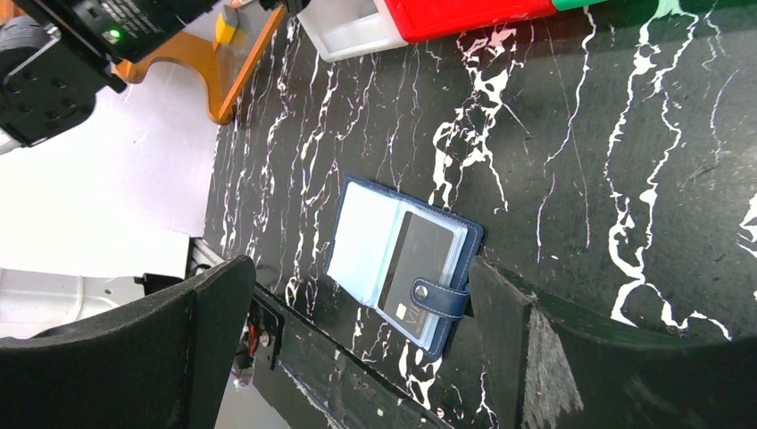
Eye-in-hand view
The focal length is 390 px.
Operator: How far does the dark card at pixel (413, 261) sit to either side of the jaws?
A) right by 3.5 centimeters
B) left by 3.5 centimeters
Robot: A)
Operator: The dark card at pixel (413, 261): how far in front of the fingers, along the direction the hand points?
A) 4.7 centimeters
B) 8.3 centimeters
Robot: B)
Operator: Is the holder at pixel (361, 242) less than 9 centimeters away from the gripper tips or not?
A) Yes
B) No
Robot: B)
